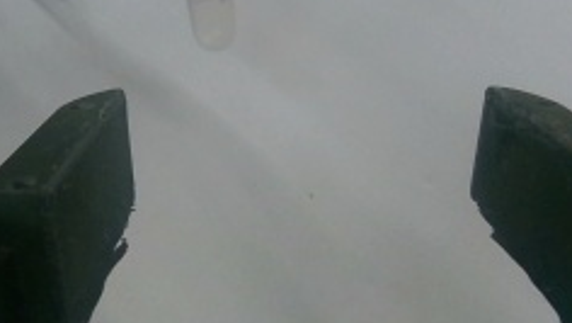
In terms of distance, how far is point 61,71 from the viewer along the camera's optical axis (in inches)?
9.42

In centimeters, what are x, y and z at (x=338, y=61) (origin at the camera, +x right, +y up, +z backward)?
(2.4, 4.6, -23.9)

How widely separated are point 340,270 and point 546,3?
0.169m

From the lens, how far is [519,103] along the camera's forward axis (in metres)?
0.094

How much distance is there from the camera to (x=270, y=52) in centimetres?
24.3

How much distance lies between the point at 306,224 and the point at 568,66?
0.457 feet

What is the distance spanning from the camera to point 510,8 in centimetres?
25.4

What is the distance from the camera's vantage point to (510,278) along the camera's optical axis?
191 mm

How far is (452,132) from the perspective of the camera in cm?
22.0

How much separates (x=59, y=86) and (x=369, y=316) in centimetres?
16.6

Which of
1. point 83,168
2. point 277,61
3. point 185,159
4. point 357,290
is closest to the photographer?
point 83,168

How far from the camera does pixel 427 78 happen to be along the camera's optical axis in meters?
0.234

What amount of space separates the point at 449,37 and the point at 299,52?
7.1cm

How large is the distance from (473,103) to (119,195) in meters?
0.176

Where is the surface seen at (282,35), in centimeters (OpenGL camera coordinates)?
(-0.2, 6.0, -24.8)

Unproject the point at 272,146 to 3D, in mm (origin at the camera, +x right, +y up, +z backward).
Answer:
(-6, 6, -218)

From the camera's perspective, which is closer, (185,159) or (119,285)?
(119,285)

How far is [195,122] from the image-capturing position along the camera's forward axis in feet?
0.738

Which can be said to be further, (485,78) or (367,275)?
(485,78)

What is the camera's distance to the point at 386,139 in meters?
0.219

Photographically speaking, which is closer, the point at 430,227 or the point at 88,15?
the point at 430,227

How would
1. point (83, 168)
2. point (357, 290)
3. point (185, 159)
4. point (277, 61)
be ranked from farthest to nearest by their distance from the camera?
point (277, 61)
point (185, 159)
point (357, 290)
point (83, 168)

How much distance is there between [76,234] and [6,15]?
0.229m
